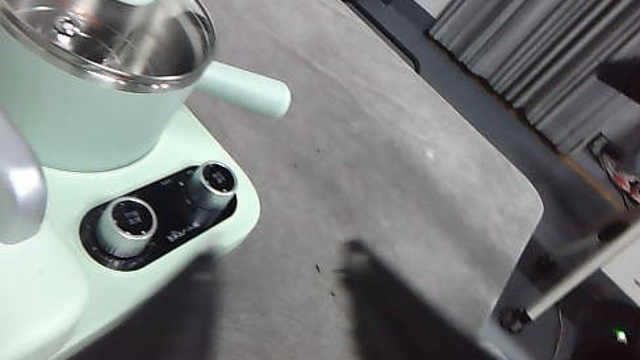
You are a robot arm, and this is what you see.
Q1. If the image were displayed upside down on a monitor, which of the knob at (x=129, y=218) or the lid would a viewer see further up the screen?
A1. the knob

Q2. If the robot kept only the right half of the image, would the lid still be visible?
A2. no

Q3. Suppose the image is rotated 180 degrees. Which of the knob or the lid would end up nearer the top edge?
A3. the knob

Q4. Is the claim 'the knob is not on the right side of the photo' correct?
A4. yes

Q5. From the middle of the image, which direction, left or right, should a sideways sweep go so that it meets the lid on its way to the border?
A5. left

